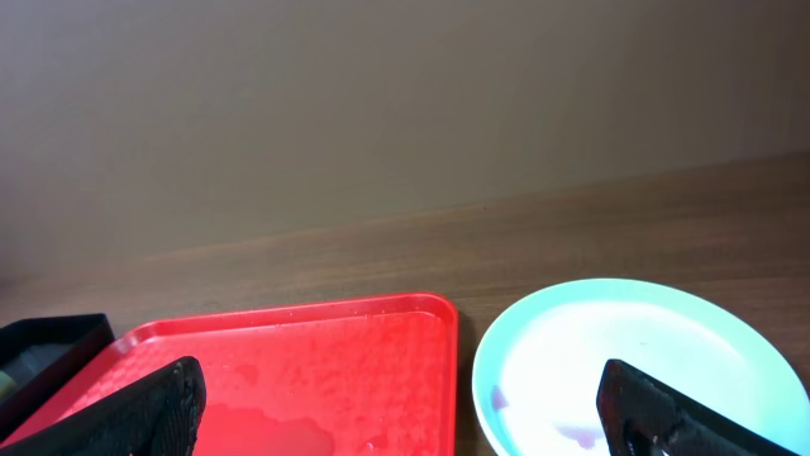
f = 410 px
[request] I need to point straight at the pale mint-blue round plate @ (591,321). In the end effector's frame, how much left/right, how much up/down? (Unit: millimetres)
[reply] right by 150 mm and down by 133 mm
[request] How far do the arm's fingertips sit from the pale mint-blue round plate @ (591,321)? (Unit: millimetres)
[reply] approx. 279 mm
